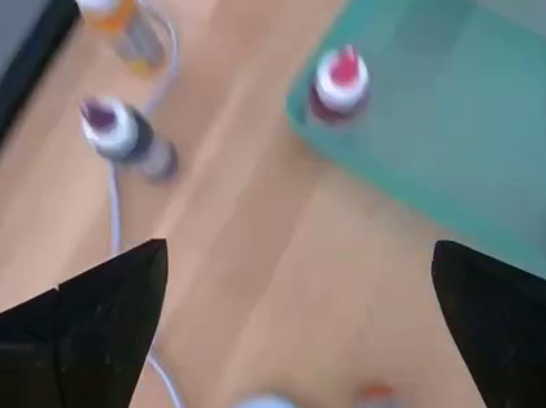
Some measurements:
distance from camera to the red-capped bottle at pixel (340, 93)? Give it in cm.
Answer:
The red-capped bottle at pixel (340, 93) appears at a camera distance of 22.7 cm.
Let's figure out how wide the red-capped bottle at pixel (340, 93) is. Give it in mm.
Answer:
The red-capped bottle at pixel (340, 93) is roughly 30 mm across.
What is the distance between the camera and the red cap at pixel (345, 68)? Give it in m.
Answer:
Seen from the camera, the red cap at pixel (345, 68) lies at a depth of 0.224 m.
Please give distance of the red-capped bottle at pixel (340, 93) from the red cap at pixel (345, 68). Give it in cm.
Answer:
A straight line from the red-capped bottle at pixel (340, 93) to the red cap at pixel (345, 68) would be 1.4 cm long.
